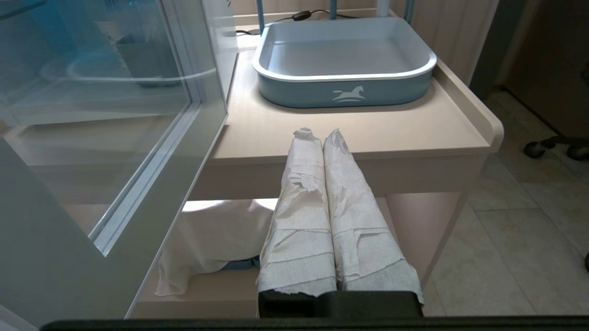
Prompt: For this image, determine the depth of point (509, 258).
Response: About 129.5cm

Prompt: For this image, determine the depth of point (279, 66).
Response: About 69.7cm

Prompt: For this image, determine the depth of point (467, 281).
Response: About 122.4cm

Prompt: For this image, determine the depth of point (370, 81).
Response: About 51.3cm

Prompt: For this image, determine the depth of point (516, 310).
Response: About 111.3cm

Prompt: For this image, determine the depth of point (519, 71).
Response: About 216.5cm

